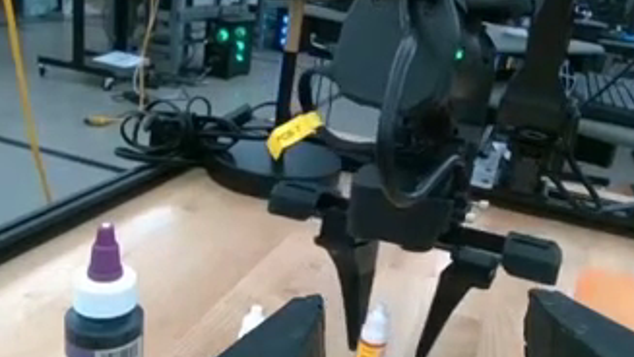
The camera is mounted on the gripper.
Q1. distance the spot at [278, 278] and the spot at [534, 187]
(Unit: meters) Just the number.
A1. 0.379

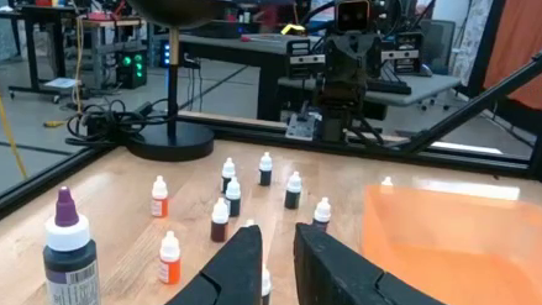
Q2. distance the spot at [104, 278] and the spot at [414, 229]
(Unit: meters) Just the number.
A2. 0.331

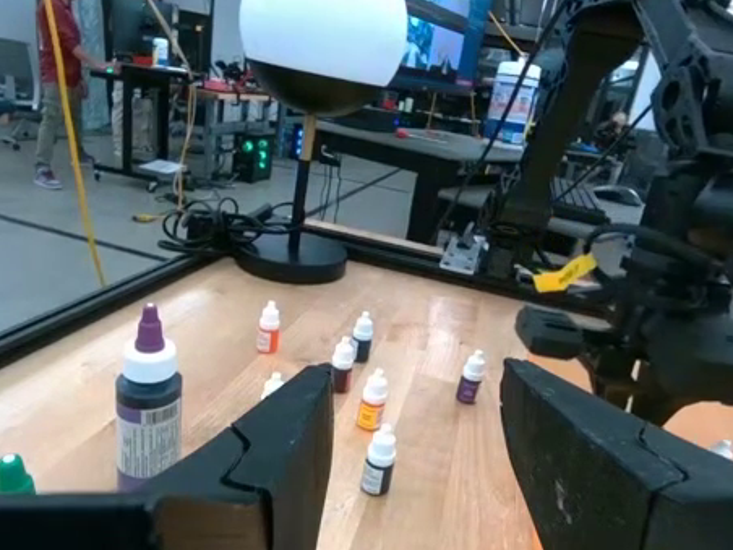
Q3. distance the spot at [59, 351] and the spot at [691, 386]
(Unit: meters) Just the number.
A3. 0.467

